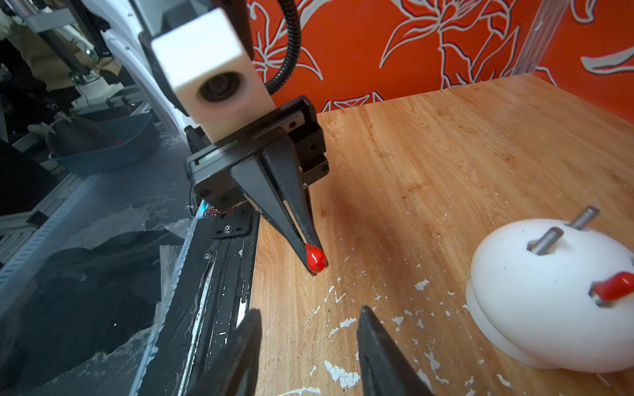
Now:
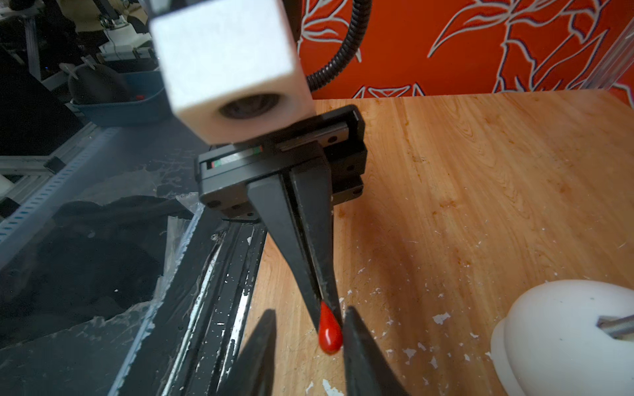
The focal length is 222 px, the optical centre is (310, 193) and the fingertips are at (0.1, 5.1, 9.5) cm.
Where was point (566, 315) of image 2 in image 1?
[507, 248]
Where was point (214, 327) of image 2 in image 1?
[216, 338]
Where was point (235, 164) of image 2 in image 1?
[217, 157]
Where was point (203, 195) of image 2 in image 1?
[196, 185]
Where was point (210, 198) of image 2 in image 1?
[202, 187]
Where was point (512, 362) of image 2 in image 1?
[480, 303]
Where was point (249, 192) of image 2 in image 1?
[232, 173]
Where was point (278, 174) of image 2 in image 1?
[253, 154]
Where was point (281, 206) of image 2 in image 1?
[259, 177]
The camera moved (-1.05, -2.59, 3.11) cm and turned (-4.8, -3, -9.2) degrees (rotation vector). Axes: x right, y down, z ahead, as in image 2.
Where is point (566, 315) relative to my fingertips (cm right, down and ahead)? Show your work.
Same point in image 1: (507, 248)
Lens distortion: small
Corrected for the turn = (507, 248) rotated by (4.8, 3, 9.2) degrees = (513, 263)
Parallax in x = 513 - 566 = -53 px
Pixels from centre = 513 - 310 = 203 px
Depth = (focal length × move right - pixels from centre × move ahead) / parallax = (222 × (-1.05) - 203 × 3.11) / (-53) = (-233.1 - 631.33) / (-53) = -864.43 / (-53) = 16.3 cm
Right of the camera ≈ 18.9 cm
Down from the camera ≈ 8.4 cm
From the fingertips = (right, down, depth) - fingertips = (18.9, 8.4, 16.3) - (0.1, 5.1, 9.5) = (18.8, 3.3, 6.8) cm
Between the fingers? no
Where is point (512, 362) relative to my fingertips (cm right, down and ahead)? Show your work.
Same point in image 1: (480, 303)
Lens distortion: small
Corrected for the turn = (480, 303) rotated by (4.8, 3, 9.2) degrees = (473, 311)
Parallax in y = 311 - 362 = -51 px
Pixels from centre = 311 - 193 = 118 px
Depth = (focal length × move down - pixels from centre × move ahead) / parallax = (222 × (-2.59) - 118 × 3.11) / (-51) = (-574.98 - 366.98) / (-51) = -941.96 / (-51) = 18.5 cm
Right of the camera ≈ 16.9 cm
Down from the camera ≈ 13.2 cm
From the fingertips = (right, down, depth) - fingertips = (16.9, 13.2, 18.5) - (0.1, 5.1, 9.5) = (16.8, 8.1, 9.0) cm
Between the fingers? no
